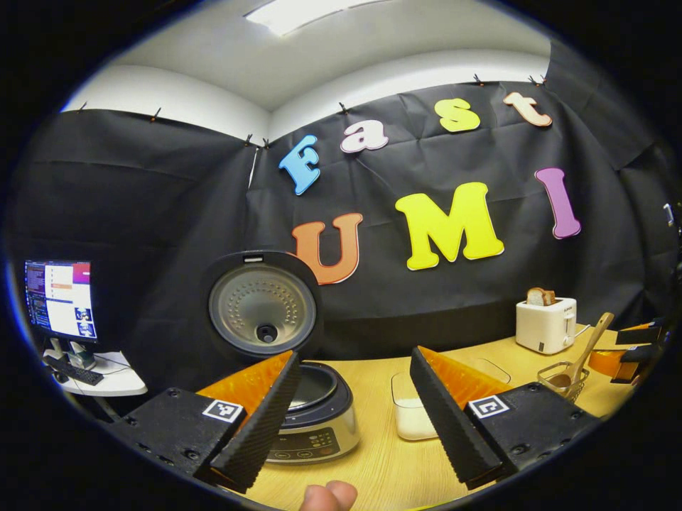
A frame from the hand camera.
3D distance between point (248, 171) and the rice cooker at (312, 419)	1.27 meters
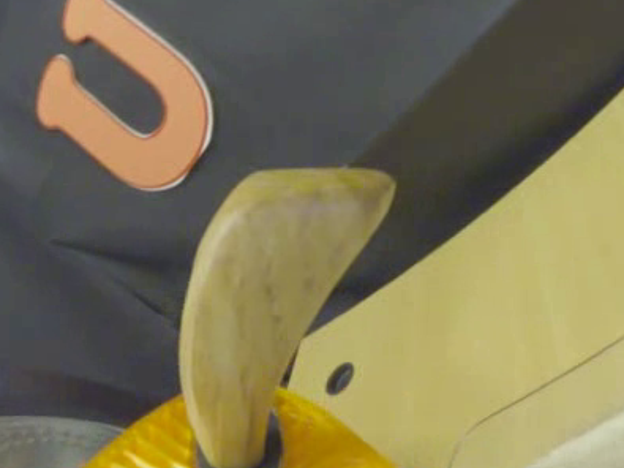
3D distance between point (38, 122) and point (228, 261)	0.86 meters
